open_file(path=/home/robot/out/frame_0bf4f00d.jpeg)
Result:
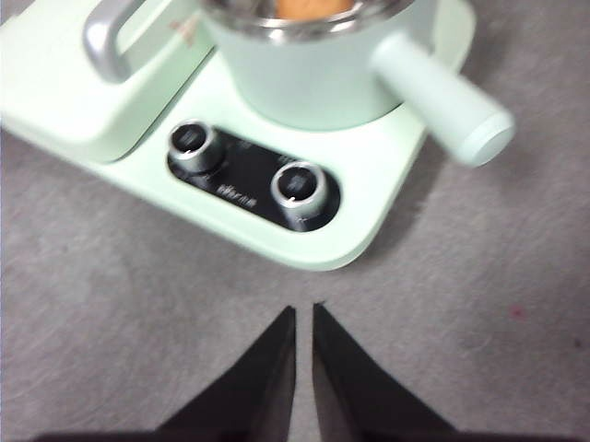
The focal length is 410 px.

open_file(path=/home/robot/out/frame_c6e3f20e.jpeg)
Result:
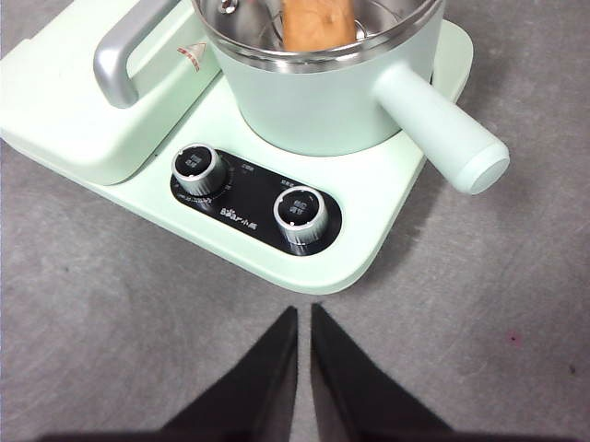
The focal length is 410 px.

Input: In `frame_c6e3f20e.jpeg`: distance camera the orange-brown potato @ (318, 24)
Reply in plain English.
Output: Roughly 25.9 cm.
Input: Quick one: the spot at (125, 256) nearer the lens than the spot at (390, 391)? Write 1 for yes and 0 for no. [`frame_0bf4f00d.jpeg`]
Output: 0
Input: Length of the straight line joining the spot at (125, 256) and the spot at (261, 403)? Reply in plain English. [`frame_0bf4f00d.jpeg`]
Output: I get 30.2 cm.
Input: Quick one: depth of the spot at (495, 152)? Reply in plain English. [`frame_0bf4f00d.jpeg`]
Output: Close to 21.4 cm.
